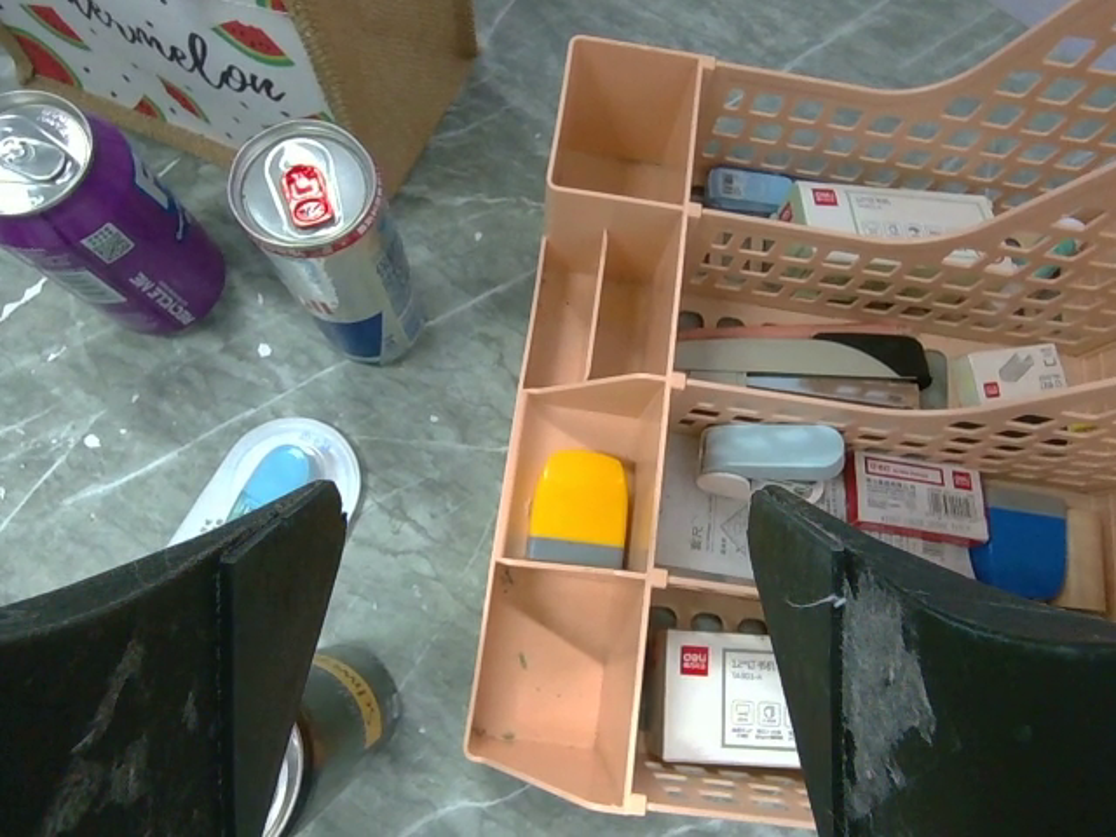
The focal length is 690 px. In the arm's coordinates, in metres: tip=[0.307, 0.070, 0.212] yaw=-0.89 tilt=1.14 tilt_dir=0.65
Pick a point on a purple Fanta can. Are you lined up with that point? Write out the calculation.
Purple Fanta can: pixel (88, 217)
Where the gripper would land if lowered straight down: (539, 541)
Error right in the picture: about -0.178 m
Error up in the picture: about 0.119 m
Picture right, in the arm's axes = (cos(yaw), sin(yaw)) = (cos(-0.89), sin(-0.89)) = (0.629, -0.777)
Picture up, in the arm's axes = (-sin(yaw), cos(yaw)) = (0.777, 0.629)
Move = error right * picture right + error up * picture up = -0.178 * (0.629, -0.777) + 0.119 * (0.777, 0.629) = (-0.019, 0.213) m
Goal = tip + move = (0.307, 0.070) + (-0.019, 0.213) = (0.288, 0.283) m
Length of the move = sqrt((-0.019)^2 + 0.213^2) = 0.214 m
Lined up (within 0.02 m)? 0.214 >= 0.02, so no
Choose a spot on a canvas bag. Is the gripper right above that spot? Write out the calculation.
Canvas bag: pixel (196, 74)
Where the gripper would land if lowered straight down: (539, 541)
Error right in the picture: about -0.163 m
Error up in the picture: about 0.210 m
Picture right, in the arm's axes = (cos(yaw), sin(yaw)) = (cos(-0.89), sin(-0.89)) = (0.629, -0.777)
Picture up, in the arm's axes = (-sin(yaw), cos(yaw)) = (0.777, 0.629)
Move = error right * picture right + error up * picture up = -0.163 * (0.629, -0.777) + 0.210 * (0.777, 0.629) = (0.061, 0.259) m
Goal = tip + move = (0.307, 0.070) + (0.061, 0.259) = (0.368, 0.329) m
Length of the move = sqrt(0.061^2 + 0.259^2) = 0.266 m
Lined up (within 0.02 m)? 0.266 >= 0.02, so no
